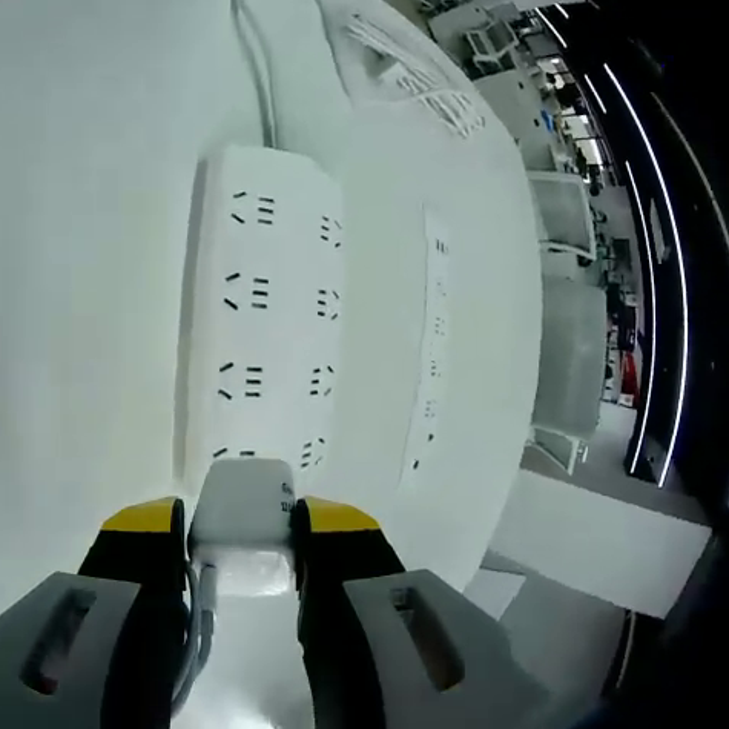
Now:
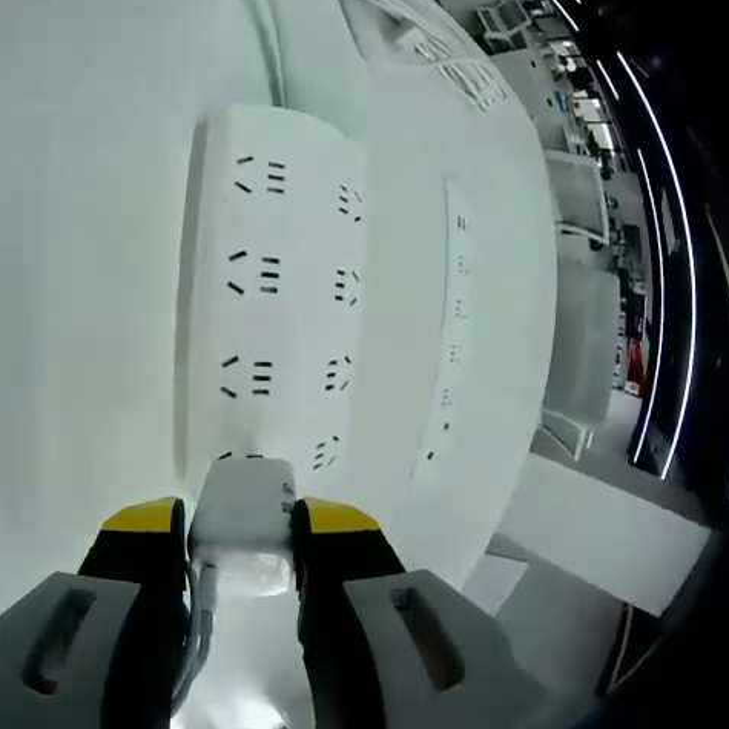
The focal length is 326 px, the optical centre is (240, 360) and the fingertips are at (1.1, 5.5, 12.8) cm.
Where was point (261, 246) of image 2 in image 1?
[253, 268]
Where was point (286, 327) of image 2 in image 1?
[275, 338]
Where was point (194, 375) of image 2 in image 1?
[193, 380]
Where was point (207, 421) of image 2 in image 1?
[206, 423]
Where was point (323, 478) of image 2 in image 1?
[309, 476]
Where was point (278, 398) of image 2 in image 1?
[268, 400]
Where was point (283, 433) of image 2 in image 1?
[272, 433]
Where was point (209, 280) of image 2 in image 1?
[208, 297]
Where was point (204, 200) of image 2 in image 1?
[204, 229]
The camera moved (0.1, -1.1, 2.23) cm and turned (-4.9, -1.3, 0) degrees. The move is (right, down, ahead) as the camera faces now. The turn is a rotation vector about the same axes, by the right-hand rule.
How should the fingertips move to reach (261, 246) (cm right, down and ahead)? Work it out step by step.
Match in image 1: (253, 268)
Lens distortion: small
Without the rotation = (253, 268) rotated by (4.9, 1.3, 0) degrees = (261, 237)
Parallax in y = 237 − 246 = -9 px, too small to triangulate
Depth by eye ≈ 13.3 cm
Right of the camera ≈ 0.9 cm
Down from the camera ≈ -4.9 cm
From the fingertips = (right, down, depth) − fingertips = (0.9, -4.9, 13.3) − (1.1, 5.5, 12.8) = (-0.2, -10.4, 0.5) cm
Is that point where the fingertips would close? no
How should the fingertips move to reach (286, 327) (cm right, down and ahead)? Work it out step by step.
Match in image 1: (275, 338)
Lens distortion: small
Without the rotation = (275, 338) rotated by (4.9, 1.3, 0) degrees = (283, 310)
Parallax in y = 310 − 327 = -17 px
Pixels from centre = 310 − 360 = -50 px
Depth = (focal length × move down − pixels from centre × move ahead) / parallax = (326 × (-1.1) − (-50) × 2.23) / (-17) = (-358.6 − (-111.5)) / (-17) = -247.1 / (-17) = 14.5 cm
Right of the camera = (x − centre x) × depth / focal length = (286 − 240) × 14.5 / 326 = 2.0 cm
Down from the camera = (y − centre y) × depth / focal length = (327 − 360) × 14.5 / 326 = -1.5 cm
From the fingertips = (right, down, depth) − fingertips = (2.0, -1.5, 14.5) − (1.1, 5.5, 12.8) = (0.9, -7.0, 1.7) cm
Is that point where the fingertips would close? no
